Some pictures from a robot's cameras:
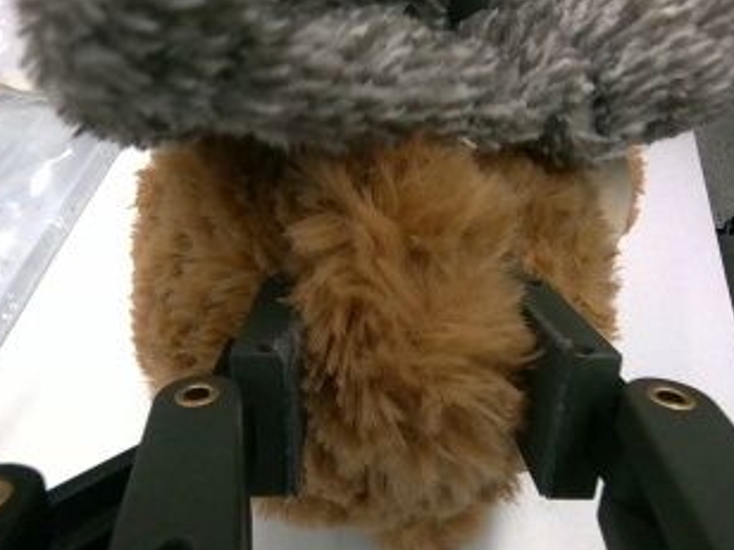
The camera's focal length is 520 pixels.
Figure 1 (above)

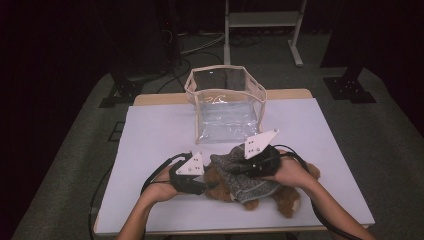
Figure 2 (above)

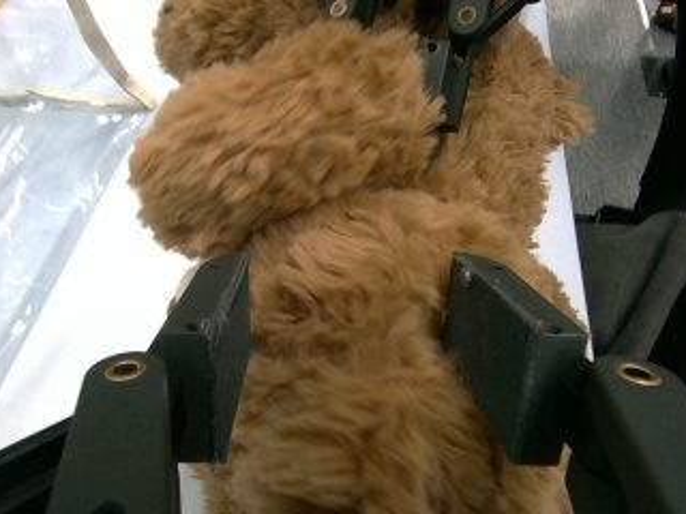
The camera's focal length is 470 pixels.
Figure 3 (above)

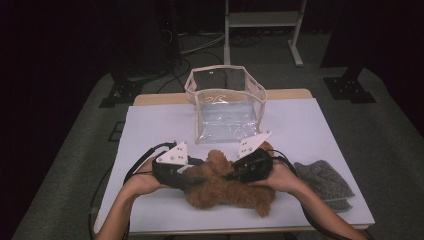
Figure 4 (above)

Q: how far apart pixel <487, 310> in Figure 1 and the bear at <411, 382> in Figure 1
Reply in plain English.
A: approx 16 millimeters
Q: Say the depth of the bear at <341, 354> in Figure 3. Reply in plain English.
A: Its depth is about 100 millimeters.
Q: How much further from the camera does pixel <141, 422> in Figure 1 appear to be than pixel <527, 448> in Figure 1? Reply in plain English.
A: Pixel <141, 422> in Figure 1 sits 111 millimeters further back.
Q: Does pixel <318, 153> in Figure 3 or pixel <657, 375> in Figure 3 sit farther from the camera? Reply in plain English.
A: Looks like pixel <318, 153> in Figure 3.
